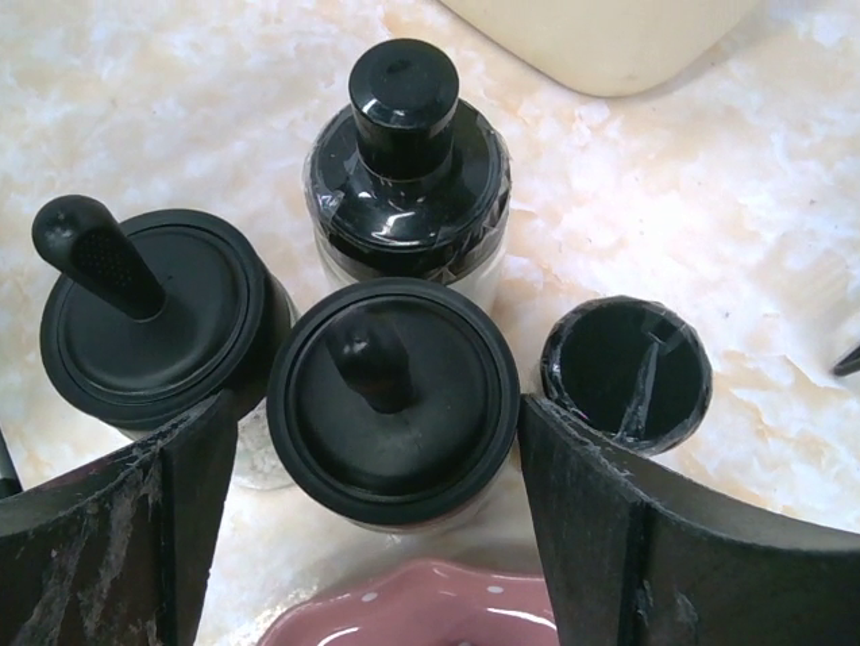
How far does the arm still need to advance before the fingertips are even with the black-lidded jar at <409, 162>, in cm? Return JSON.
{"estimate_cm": 4.2}

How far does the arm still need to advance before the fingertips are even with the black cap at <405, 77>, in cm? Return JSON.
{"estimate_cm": 4.5}

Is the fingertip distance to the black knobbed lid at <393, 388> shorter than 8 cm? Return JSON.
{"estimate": true}

